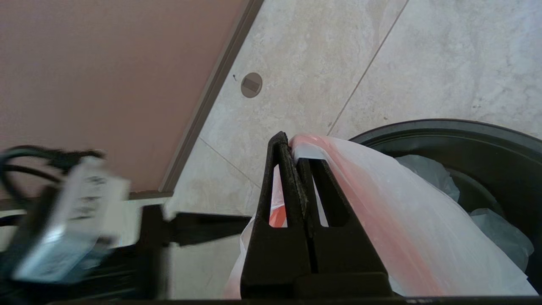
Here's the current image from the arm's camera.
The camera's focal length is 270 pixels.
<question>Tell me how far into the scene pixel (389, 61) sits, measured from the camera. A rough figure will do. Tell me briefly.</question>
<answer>About 47 cm from the camera.</answer>
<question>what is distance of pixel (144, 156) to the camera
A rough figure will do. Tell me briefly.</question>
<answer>Maybe 65 cm.</answer>
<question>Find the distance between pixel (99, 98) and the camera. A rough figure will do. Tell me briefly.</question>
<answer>I'd say 50 cm.</answer>
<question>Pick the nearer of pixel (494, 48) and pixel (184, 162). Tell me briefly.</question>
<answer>Pixel (494, 48).</answer>
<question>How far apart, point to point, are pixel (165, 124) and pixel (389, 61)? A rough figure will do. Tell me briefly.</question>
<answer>approx 49 cm</answer>
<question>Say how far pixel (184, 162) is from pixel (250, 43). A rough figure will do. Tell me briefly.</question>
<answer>Looks like 35 cm.</answer>
